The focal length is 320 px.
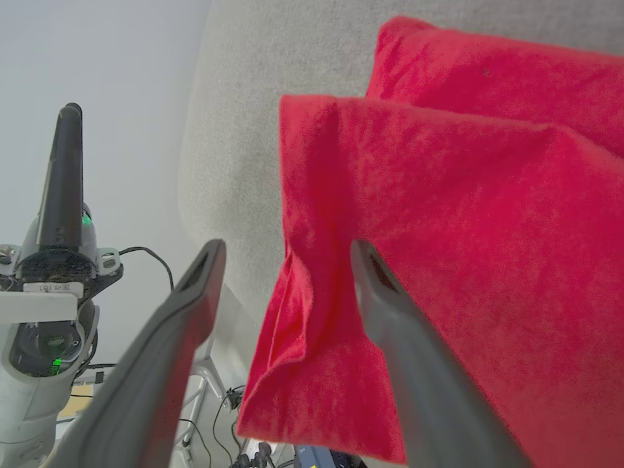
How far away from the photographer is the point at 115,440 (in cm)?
4.9

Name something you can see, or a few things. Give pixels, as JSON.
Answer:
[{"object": "red cloth", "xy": [519, 227]}]

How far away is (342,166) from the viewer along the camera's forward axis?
0.455 ft

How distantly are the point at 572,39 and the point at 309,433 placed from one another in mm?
179

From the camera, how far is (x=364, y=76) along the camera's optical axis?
7.22 inches

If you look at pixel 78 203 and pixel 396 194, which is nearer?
pixel 396 194

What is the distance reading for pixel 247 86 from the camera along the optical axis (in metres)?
0.30

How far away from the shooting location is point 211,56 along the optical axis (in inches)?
15.27

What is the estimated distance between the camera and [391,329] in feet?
0.26

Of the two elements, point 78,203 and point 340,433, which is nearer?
point 340,433

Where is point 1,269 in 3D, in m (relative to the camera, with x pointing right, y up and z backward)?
(-0.201, -0.023, -0.184)

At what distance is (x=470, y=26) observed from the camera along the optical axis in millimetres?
138

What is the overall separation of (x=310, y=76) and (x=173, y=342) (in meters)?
0.21

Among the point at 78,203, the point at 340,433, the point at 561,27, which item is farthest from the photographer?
the point at 78,203

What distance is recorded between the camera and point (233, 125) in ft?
1.05

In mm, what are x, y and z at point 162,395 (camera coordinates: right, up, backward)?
(-29, -32, -60)

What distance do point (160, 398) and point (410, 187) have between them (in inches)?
4.68
